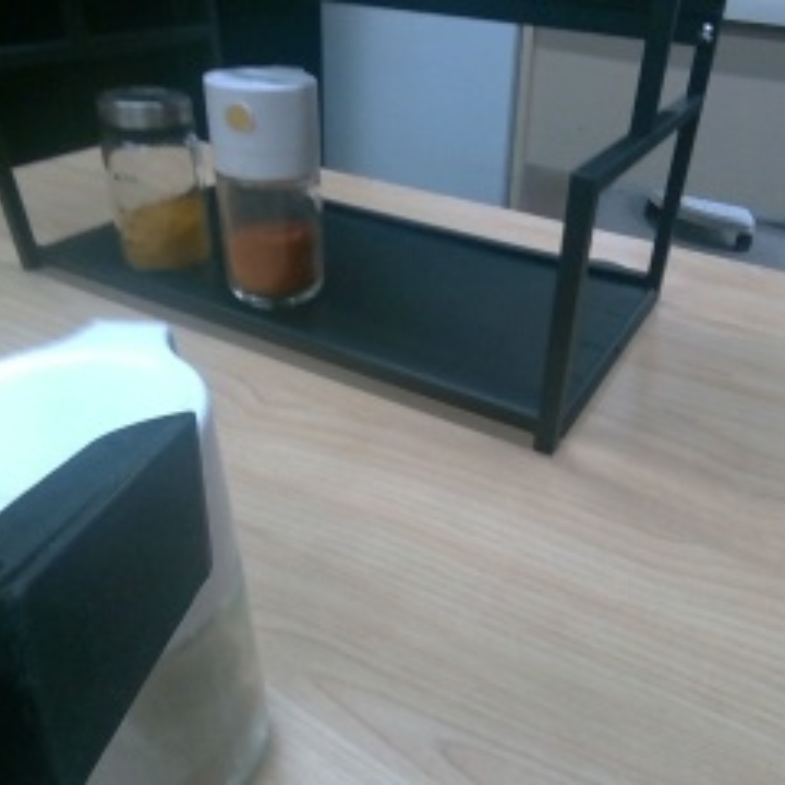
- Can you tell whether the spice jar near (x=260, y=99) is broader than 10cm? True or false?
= False
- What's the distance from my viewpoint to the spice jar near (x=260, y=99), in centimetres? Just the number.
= 40.3
